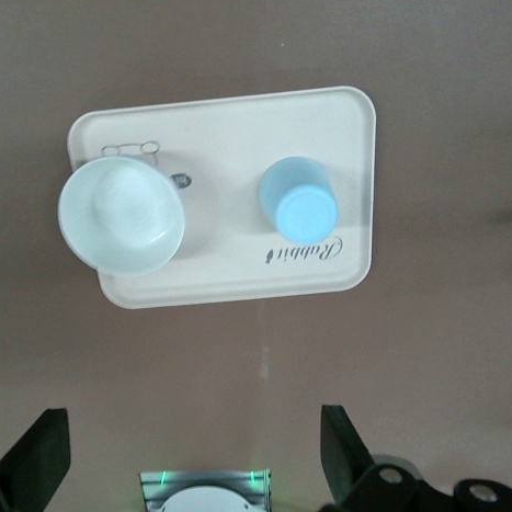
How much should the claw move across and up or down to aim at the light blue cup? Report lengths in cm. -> 7.4 right; 9.3 up
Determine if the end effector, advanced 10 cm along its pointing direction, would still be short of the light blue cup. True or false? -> true
